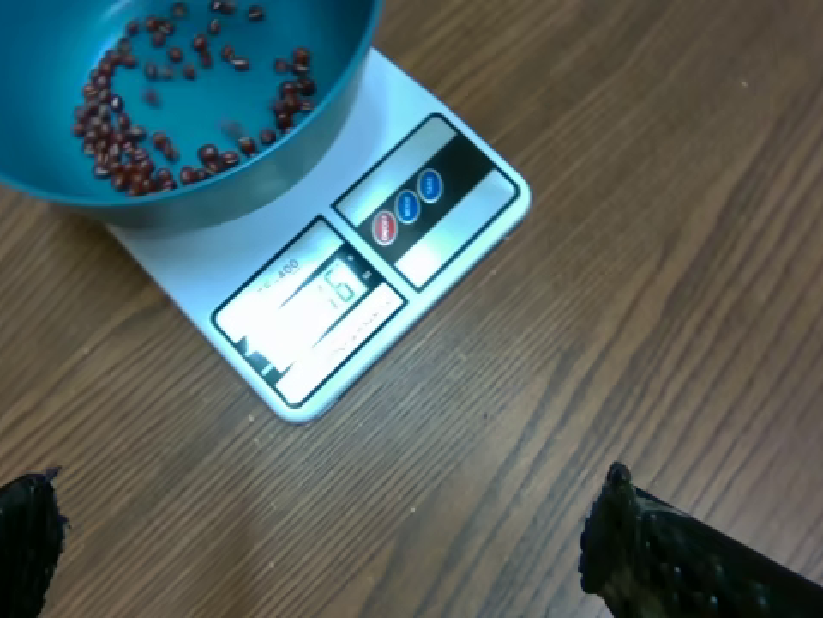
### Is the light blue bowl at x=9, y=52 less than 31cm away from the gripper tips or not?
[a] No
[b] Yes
b

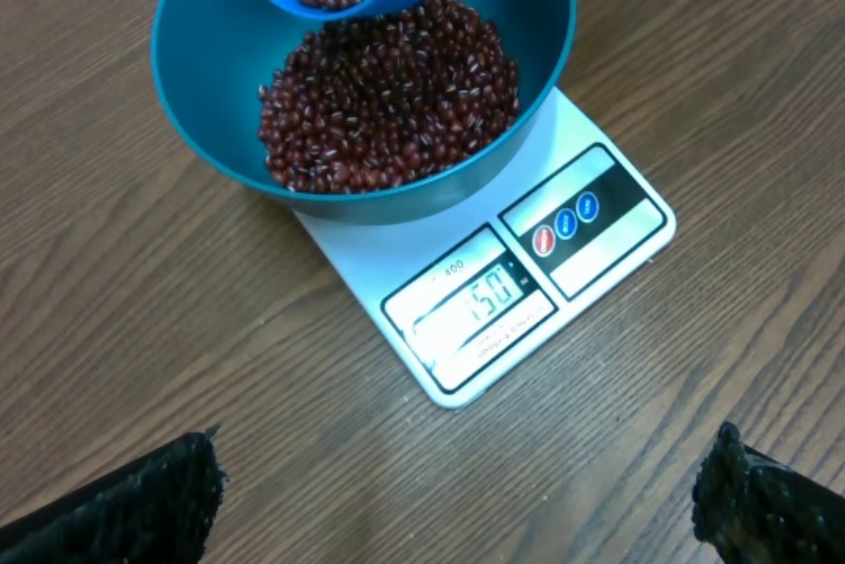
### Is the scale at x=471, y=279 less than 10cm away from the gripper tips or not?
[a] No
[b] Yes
a

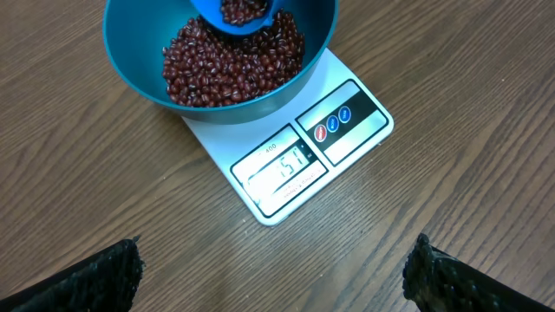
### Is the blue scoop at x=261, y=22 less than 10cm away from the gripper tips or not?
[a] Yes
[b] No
b

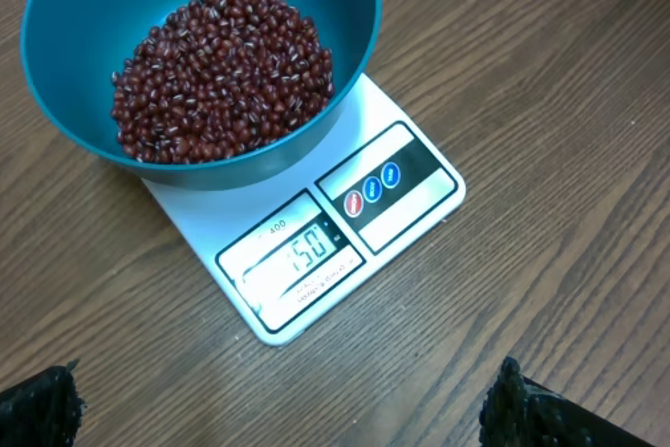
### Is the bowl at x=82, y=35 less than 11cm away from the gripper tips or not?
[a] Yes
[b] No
b

